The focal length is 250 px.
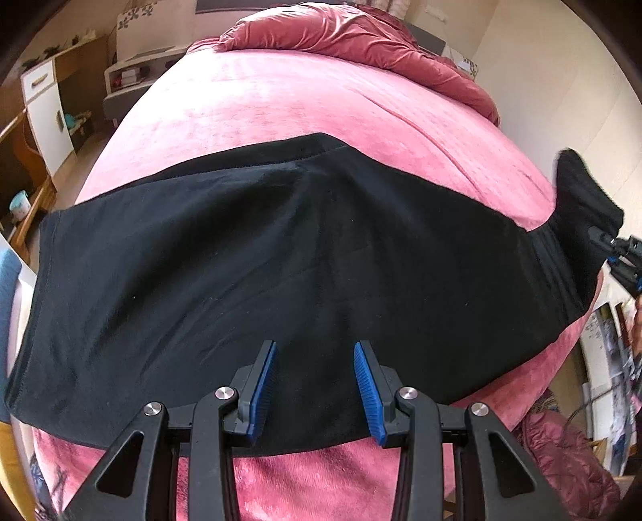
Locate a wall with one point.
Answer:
(562, 80)

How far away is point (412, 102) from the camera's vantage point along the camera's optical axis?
1.645 feet

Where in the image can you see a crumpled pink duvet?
[353, 36]

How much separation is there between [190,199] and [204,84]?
0.39m

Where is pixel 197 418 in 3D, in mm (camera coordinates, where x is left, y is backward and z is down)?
(36, -60, 43)

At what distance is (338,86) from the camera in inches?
16.49

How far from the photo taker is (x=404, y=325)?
15.8 cm

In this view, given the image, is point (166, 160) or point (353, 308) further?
point (166, 160)

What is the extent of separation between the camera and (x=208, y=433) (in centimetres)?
5.5

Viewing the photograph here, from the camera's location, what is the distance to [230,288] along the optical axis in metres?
0.14

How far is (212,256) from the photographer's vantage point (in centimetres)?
15.0

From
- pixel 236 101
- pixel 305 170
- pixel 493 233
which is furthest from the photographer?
pixel 236 101

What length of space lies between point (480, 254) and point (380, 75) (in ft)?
2.79

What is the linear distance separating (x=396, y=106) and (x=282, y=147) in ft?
1.32

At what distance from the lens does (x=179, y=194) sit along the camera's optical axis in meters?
0.16

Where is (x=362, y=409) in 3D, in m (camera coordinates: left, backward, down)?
(-0.027, -0.127, 0.076)

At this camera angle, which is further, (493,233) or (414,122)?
(414,122)

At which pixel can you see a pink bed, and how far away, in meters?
(280,104), 0.304 meters

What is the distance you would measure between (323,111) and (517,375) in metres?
0.43

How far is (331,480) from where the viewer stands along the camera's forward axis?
0.373 feet
